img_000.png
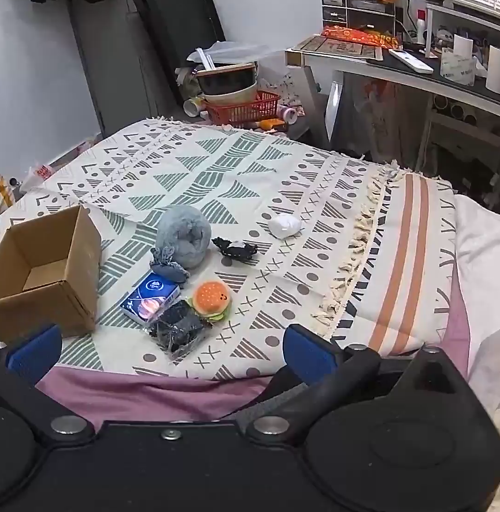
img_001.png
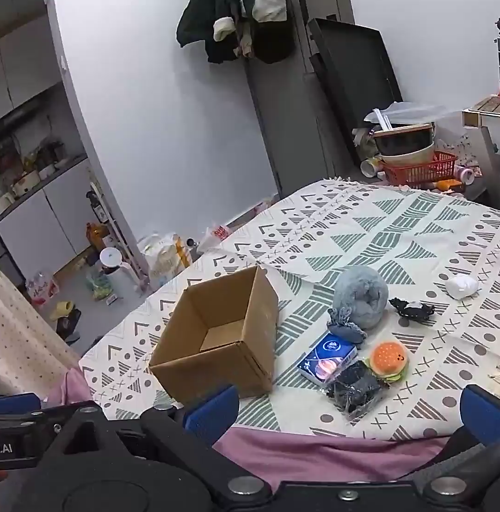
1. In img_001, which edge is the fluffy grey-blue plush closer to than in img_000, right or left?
right
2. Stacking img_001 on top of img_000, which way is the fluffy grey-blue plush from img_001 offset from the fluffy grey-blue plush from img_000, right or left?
right
